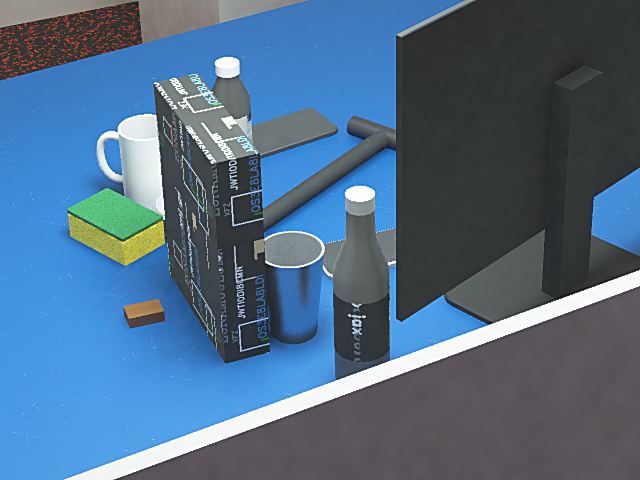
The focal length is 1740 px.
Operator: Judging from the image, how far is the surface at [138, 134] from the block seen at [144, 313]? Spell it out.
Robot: One foot.
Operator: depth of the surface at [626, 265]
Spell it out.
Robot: Seven feet.
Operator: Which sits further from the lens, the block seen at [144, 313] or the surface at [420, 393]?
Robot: The block seen at [144, 313].
